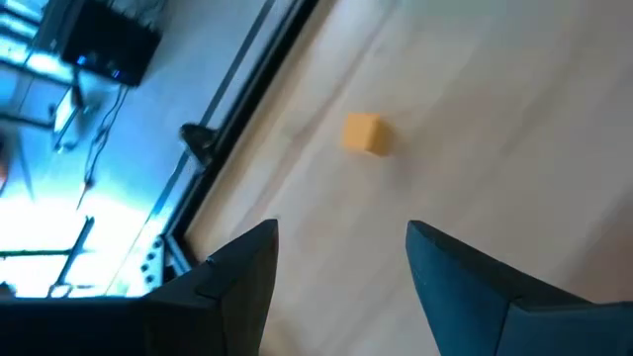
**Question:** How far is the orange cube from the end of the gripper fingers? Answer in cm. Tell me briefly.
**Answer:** Approximately 16.4 centimetres.

